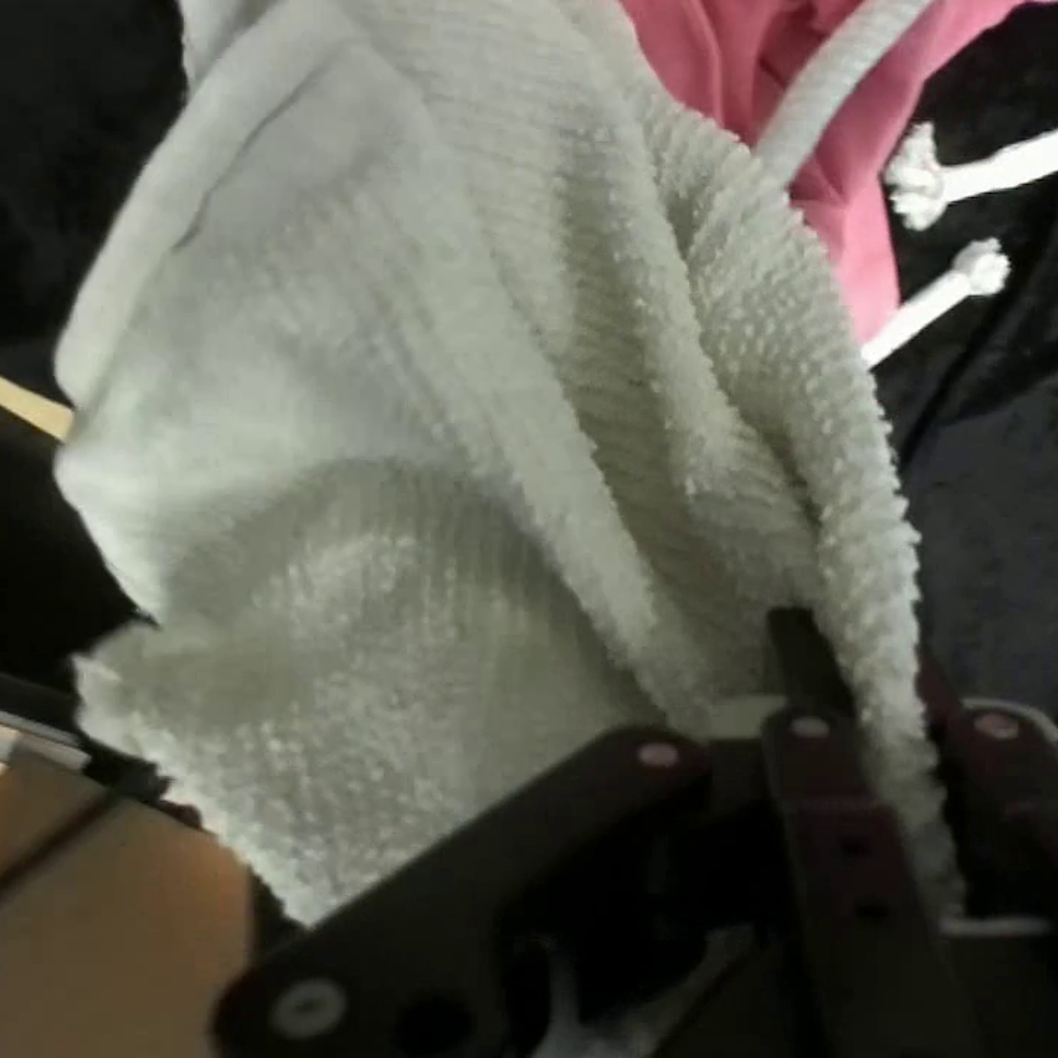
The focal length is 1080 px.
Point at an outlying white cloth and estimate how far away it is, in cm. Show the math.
Pixel: (475, 450)
Edges: (63, 483), (874, 401)
Apparent span = √((874 - 63)² + (483 - 401)²) = 815 px
Actual span ≈ 12.4 cm
Distance = focal length · actual span / apparent span = 1080 · 12.4 / 815 = 16.4 cm
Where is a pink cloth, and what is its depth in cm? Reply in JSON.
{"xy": [731, 49], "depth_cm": 30.3}
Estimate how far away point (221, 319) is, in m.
0.162
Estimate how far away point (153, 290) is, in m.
0.166
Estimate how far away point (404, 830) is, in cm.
15.1
